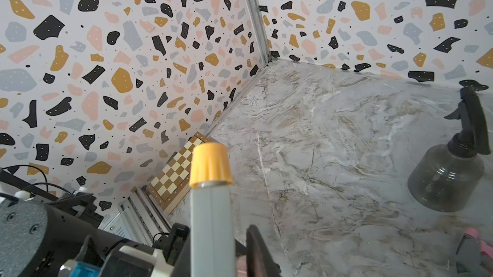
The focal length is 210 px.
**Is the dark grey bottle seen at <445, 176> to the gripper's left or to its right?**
Right.

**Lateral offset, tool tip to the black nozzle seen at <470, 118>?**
Right by 34.6 cm.

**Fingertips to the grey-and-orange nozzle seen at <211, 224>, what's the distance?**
3.4 cm.

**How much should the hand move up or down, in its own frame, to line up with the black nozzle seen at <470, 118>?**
Down by 4.2 cm.

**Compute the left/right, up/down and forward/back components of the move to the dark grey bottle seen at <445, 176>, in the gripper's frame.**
Right by 36.7 cm, down by 14.6 cm and forward by 21.1 cm.

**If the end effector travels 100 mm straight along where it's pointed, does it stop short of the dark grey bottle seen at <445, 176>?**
Yes.

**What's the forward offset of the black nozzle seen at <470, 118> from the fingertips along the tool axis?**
20.3 cm.

